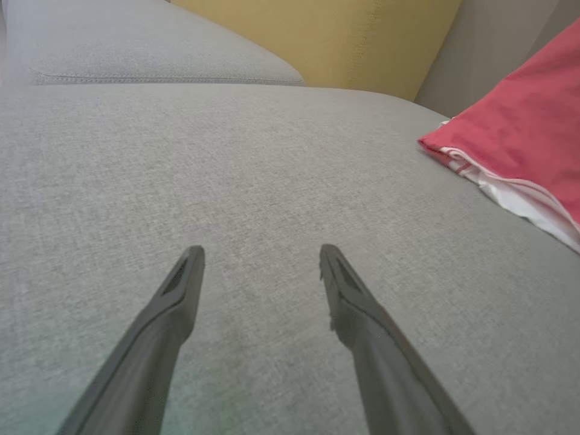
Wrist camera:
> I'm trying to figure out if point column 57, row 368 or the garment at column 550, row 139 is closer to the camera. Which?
point column 57, row 368
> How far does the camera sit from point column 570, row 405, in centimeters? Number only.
14.4
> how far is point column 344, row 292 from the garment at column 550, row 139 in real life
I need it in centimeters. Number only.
31.1
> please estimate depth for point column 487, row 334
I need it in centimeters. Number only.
15.5
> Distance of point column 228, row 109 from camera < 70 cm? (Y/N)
Y
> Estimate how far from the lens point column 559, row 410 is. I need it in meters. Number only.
0.139
